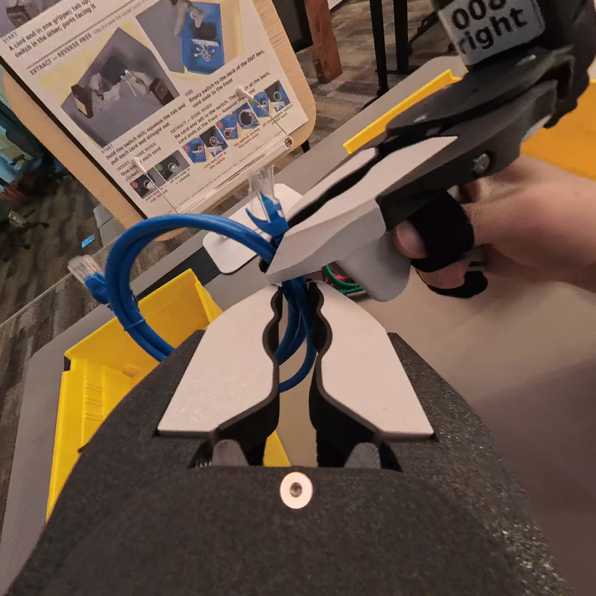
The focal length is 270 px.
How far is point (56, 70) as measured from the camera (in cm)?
30.9

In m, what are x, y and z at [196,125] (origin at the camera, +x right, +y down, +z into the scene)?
(-0.140, -0.237, 0.373)

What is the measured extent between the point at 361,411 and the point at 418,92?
53.3 centimetres

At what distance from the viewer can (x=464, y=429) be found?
63mm

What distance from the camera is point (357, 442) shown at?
0.066 m

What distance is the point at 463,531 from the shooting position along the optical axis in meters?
0.044

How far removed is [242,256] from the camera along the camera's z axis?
51.9 centimetres

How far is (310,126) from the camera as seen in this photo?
42.8cm

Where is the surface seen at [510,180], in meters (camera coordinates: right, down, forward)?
(0.108, -0.059, 0.135)

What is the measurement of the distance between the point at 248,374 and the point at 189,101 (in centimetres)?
42.2

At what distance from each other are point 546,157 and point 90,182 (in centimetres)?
62.2

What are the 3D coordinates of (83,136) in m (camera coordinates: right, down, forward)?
(-0.264, -0.198, 0.335)

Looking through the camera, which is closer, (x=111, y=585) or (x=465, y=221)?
(x=111, y=585)

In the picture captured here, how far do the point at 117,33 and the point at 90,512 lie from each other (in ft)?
1.543

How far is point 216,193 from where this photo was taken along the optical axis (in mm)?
393

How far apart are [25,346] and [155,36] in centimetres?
276.7

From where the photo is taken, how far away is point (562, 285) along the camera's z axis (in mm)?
294

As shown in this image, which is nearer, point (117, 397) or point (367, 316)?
point (367, 316)

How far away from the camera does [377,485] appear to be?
0.049m

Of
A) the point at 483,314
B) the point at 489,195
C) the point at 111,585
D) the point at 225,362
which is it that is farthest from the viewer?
the point at 483,314

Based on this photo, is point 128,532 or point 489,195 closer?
point 128,532

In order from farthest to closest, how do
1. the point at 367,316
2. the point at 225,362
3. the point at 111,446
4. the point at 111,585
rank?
1. the point at 367,316
2. the point at 225,362
3. the point at 111,446
4. the point at 111,585

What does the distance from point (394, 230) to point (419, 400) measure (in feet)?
0.249
